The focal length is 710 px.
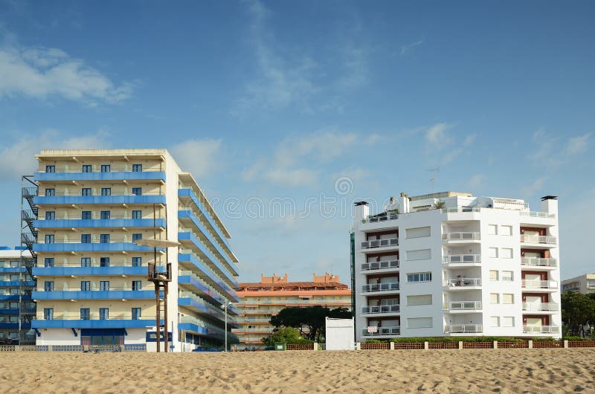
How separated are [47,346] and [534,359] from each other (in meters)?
61.6

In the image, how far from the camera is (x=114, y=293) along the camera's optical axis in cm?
7981

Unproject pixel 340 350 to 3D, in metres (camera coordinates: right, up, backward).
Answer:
(3.90, -14.02, -64.50)

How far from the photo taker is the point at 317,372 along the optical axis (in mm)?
26047

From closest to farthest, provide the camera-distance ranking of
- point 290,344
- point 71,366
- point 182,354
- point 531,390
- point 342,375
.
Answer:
point 531,390
point 342,375
point 71,366
point 182,354
point 290,344

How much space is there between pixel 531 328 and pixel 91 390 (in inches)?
2577

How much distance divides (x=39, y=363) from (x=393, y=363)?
17724mm

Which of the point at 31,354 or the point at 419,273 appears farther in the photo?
the point at 419,273

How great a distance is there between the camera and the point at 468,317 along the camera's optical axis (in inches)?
3061

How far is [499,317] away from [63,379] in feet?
201

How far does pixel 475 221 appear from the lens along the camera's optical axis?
79125mm

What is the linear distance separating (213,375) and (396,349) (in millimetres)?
40245

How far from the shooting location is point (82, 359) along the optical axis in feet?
139

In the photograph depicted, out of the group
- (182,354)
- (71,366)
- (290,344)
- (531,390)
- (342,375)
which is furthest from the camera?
(290,344)

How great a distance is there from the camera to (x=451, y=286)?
255 ft

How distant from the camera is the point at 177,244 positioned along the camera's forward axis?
57.7m

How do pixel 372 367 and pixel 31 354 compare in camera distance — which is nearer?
pixel 372 367

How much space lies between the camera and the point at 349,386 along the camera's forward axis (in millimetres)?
22047

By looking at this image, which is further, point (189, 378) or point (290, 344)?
point (290, 344)

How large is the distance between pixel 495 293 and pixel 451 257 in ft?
20.3

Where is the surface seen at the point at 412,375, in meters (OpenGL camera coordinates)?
(3.87, -6.02, -23.77)

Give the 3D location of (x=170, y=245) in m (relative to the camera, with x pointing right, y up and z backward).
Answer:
(-10.36, -3.98, -57.72)

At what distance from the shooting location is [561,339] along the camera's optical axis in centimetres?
7106
